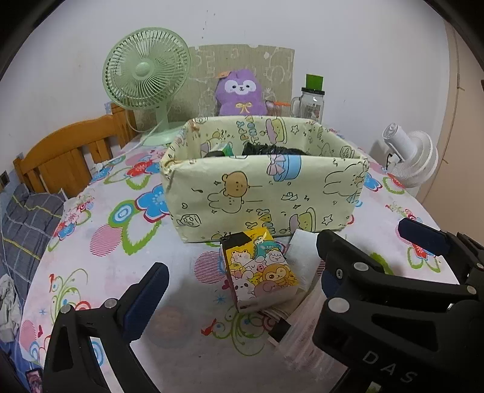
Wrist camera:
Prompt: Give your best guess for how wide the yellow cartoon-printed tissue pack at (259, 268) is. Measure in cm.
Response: 4.9cm

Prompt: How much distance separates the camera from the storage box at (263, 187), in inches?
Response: 5.8in

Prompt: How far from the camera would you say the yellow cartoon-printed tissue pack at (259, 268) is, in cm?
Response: 14.2cm

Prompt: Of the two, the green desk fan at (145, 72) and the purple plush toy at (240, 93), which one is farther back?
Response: the purple plush toy

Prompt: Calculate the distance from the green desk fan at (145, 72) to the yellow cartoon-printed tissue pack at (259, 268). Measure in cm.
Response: 43.0cm

